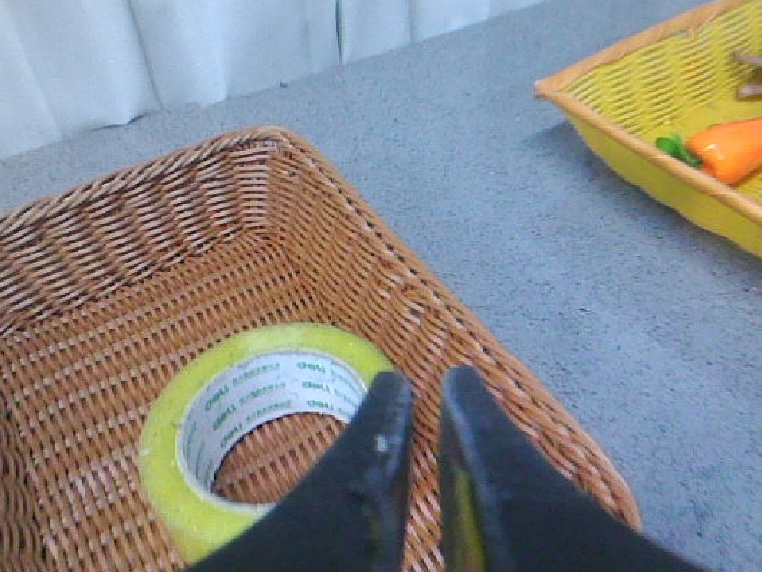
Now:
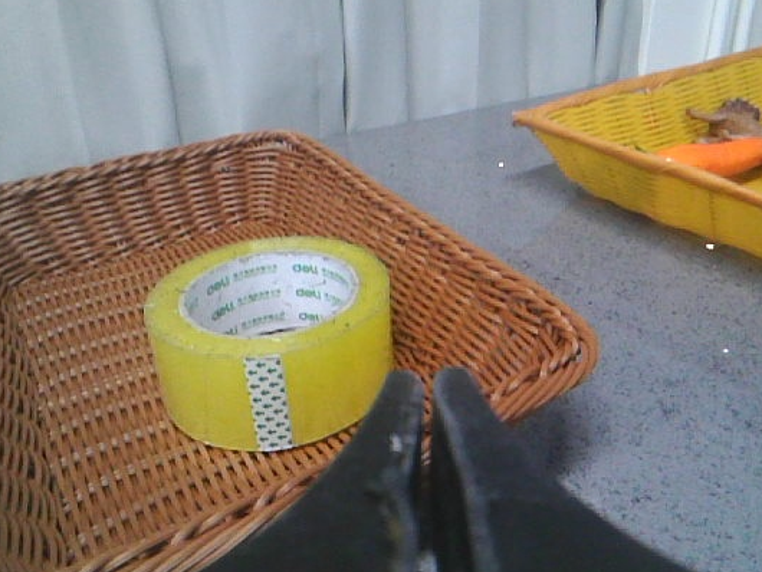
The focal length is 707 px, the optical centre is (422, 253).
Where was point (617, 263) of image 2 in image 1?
[648, 284]
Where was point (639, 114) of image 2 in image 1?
[678, 62]
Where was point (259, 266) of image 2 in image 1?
[260, 367]
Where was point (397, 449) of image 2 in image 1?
on the gripper
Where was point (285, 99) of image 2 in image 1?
[270, 39]
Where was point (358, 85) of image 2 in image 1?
[353, 11]
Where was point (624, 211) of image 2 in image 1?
[656, 198]
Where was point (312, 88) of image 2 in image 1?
[301, 23]
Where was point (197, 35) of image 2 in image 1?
out of view
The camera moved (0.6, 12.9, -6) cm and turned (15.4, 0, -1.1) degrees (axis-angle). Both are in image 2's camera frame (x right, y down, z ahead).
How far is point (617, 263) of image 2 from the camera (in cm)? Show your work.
Same point in image 1: (648, 284)
Lens distortion: small
With the camera's turn undone = (648, 284) rotated by (-15.4, 0, 1.1) degrees = (657, 486)
Disparity in y = 486 - 263 = 223 px
Pixels from centre = 486 - 253 = 233 px
Depth = (focal length * move down - pixels from centre * move ahead) / disparity = (707 * 12.9 - 233 * (-6)) / 223 = (9120.3 - (-1398)) / 223 = 10518.3 / 223 = 47.2 cm
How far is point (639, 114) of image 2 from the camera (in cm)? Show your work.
Same point in image 1: (678, 62)
Lens distortion: small
With the camera's turn undone = (678, 62) rotated by (-15.4, 0, 1.1) degrees = (671, 261)
Disparity in y = 261 - 114 = 147 px
Pixels from centre = 261 - 253 = 8 px
Depth = (focal length * move down - pixels from centre * move ahead) / disparity = (707 * 12.9 - 8 * (-6)) / 147 = (9120.3 - (-48)) / 147 = 9168.3 / 147 = 62.4 cm
